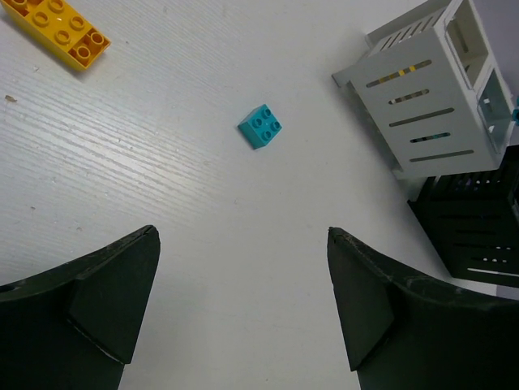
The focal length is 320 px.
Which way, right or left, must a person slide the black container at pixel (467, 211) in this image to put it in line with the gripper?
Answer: Left
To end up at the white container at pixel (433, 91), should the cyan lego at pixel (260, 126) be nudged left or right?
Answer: Right
